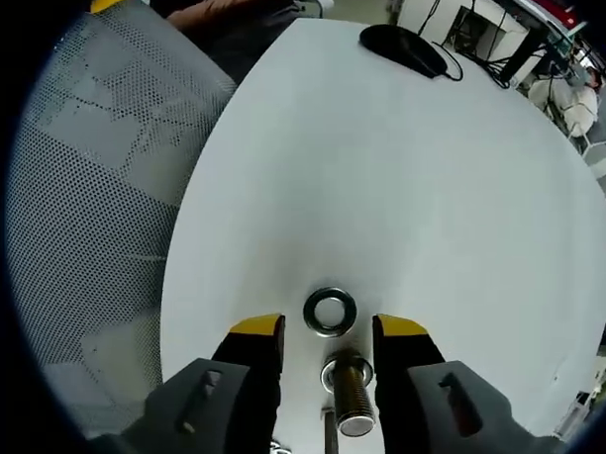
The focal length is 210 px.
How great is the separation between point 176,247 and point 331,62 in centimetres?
24.5

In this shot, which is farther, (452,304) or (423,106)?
(423,106)

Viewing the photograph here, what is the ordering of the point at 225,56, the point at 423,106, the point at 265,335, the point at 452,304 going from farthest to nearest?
the point at 225,56
the point at 423,106
the point at 452,304
the point at 265,335

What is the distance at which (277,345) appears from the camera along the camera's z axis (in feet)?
0.281

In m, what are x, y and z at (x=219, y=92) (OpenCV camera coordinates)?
(-0.095, -0.146, 0.181)

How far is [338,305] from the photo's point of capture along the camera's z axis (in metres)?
0.137

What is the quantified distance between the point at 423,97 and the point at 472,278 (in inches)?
7.24

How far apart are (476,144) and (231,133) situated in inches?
9.60

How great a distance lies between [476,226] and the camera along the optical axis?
0.133 m

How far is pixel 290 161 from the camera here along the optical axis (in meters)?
0.159

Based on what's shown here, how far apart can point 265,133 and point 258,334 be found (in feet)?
0.506

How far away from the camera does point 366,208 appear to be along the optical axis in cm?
14.6

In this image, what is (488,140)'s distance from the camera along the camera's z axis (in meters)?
0.144

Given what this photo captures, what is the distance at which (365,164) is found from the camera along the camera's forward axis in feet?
0.500

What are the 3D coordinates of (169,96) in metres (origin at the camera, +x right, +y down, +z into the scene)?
(-0.133, -0.124, 0.142)

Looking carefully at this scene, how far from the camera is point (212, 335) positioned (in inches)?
5.59

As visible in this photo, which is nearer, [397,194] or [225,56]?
[397,194]

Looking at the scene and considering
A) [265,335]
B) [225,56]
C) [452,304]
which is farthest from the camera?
[225,56]

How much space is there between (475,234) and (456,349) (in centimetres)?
10.1

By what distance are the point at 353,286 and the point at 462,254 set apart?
3.75 inches

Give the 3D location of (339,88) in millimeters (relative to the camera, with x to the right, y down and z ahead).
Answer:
(33, -136, 169)

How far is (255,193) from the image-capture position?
0.516 feet
